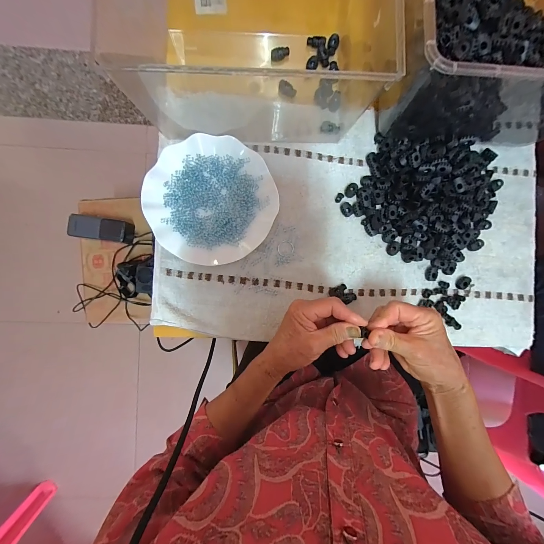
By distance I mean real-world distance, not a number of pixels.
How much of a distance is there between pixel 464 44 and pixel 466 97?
2.17 inches

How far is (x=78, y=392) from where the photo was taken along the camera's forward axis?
124.7 cm

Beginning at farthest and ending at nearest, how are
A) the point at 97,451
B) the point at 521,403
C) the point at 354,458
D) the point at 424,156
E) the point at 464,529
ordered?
the point at 97,451, the point at 521,403, the point at 424,156, the point at 354,458, the point at 464,529

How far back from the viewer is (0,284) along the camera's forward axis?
3.119 ft

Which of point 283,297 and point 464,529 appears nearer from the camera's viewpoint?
point 464,529

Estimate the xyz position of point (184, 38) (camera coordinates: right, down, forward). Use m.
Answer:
(-0.133, -0.352, 0.370)

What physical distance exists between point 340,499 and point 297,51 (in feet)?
1.877

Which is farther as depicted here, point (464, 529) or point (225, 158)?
point (225, 158)

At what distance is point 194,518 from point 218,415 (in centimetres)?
12.7

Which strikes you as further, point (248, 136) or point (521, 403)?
point (521, 403)

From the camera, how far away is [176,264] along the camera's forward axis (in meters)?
0.370

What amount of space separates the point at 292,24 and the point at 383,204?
320mm

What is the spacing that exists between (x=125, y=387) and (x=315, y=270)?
1583 mm

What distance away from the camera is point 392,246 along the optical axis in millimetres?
380

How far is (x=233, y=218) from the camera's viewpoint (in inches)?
14.41

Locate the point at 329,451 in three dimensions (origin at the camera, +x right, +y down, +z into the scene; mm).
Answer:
(64, 201, 275)

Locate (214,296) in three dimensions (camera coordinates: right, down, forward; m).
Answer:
(-0.087, 0.036, 0.371)

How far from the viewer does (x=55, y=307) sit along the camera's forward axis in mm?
1177

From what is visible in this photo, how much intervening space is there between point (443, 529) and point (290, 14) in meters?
0.654

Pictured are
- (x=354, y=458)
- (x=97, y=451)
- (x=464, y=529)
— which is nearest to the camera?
(x=464, y=529)

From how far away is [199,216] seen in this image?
366mm

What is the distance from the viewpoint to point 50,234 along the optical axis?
1.068m

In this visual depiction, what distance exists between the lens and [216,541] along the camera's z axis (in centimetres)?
19.2
